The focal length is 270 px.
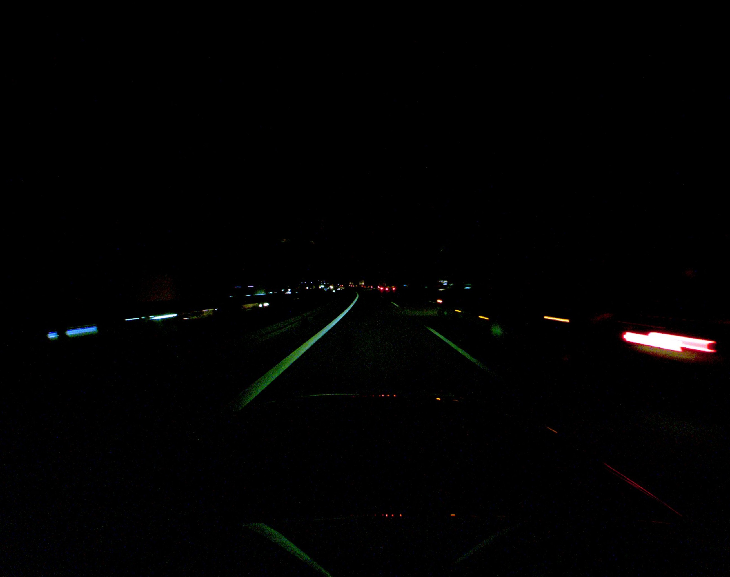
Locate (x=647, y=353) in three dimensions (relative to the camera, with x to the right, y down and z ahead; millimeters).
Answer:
(2948, 692, 2898)

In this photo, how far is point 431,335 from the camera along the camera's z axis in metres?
8.62

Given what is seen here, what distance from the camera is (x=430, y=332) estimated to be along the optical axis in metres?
9.08

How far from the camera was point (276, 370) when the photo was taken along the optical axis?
5.19 meters

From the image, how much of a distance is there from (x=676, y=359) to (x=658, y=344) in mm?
268

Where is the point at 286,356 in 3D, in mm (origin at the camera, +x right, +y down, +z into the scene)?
(-1889, 1557, 6183)

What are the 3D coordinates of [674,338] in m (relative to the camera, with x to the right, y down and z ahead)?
(2.99, 0.50, 2.69)

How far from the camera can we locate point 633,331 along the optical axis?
3037mm

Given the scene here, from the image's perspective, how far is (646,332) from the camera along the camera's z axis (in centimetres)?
291

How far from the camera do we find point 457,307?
9.25 m

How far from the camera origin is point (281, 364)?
5619 millimetres

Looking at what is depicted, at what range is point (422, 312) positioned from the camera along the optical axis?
54.3 ft

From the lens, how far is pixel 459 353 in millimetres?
6188

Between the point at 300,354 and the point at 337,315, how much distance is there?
8693 mm
